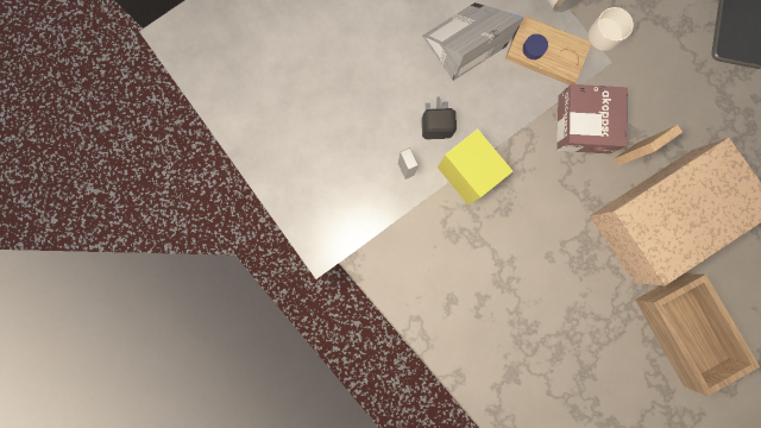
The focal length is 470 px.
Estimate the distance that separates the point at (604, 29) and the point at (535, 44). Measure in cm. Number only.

10.2

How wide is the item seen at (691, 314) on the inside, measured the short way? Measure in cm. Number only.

5.6

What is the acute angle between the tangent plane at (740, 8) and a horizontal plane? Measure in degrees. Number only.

0

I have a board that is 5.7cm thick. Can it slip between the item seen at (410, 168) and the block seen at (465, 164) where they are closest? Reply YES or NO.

NO

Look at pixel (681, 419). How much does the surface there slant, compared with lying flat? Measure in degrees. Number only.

0

